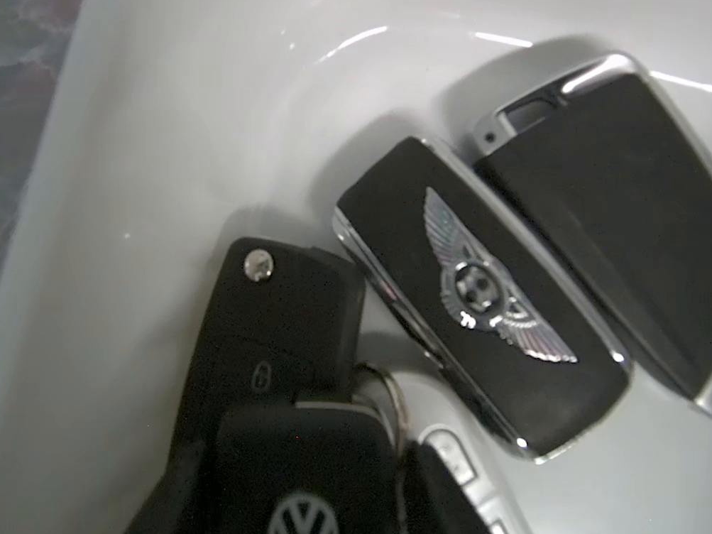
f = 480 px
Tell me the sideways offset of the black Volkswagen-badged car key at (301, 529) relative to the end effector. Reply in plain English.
Should be 2 mm to the left.
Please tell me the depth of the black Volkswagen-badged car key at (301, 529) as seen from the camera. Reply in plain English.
Looks like 76 mm.
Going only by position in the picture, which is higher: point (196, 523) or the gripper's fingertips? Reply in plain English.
The gripper's fingertips are higher in the picture.
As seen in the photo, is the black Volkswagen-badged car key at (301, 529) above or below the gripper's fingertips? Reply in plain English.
The black Volkswagen-badged car key at (301, 529) appears below the gripper's fingertips in the photo.
